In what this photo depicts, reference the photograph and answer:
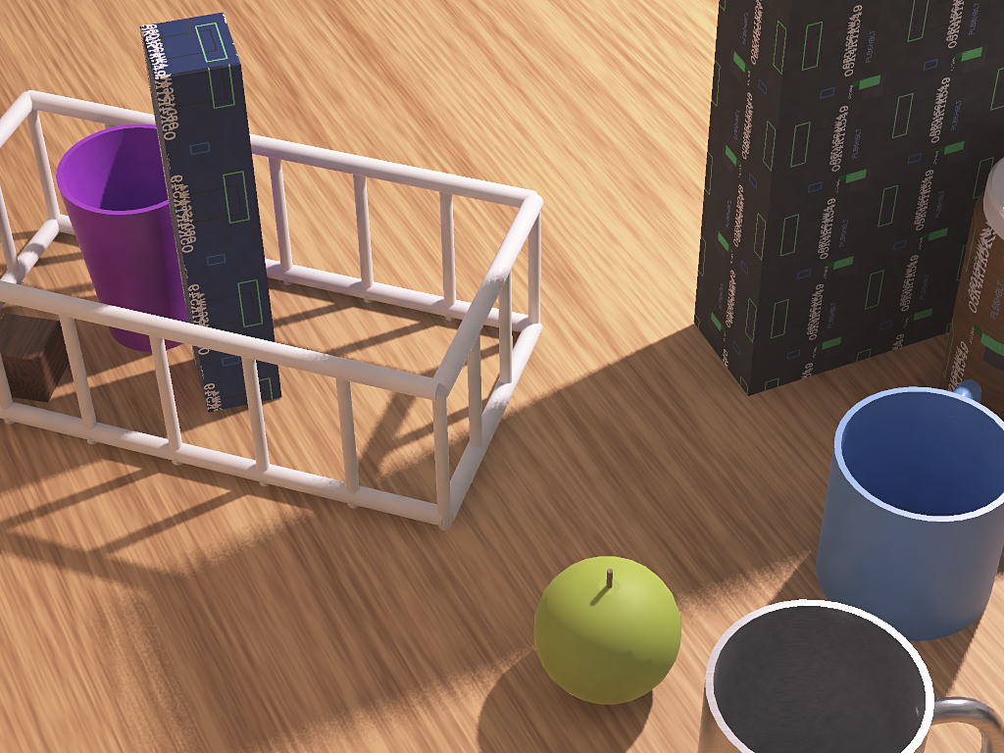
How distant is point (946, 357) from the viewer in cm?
98.7

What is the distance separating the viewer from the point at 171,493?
3.175ft

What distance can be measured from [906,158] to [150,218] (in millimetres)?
366

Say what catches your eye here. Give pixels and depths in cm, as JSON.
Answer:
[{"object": "mug", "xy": [922, 476], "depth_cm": 93.5}, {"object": "cube", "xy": [32, 355], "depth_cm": 99.5}]

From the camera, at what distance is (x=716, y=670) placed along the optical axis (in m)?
0.762

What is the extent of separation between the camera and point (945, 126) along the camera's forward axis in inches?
36.90

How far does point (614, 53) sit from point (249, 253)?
0.372 meters

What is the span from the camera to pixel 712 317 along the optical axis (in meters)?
1.025

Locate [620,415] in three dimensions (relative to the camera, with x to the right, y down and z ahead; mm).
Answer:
(60, 20, 1003)

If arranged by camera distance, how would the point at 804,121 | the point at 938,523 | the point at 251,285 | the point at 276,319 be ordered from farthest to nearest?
the point at 276,319 > the point at 251,285 > the point at 804,121 > the point at 938,523

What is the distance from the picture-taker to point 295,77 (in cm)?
121.4

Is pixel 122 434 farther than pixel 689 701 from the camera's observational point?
Yes

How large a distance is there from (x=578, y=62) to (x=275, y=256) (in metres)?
0.251

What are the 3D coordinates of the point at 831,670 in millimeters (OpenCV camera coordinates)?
(133, 119, 800)

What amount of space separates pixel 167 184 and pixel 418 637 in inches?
9.66

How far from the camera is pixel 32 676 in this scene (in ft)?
2.916

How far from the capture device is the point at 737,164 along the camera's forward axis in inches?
37.11

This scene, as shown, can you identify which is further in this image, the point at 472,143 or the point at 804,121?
the point at 472,143
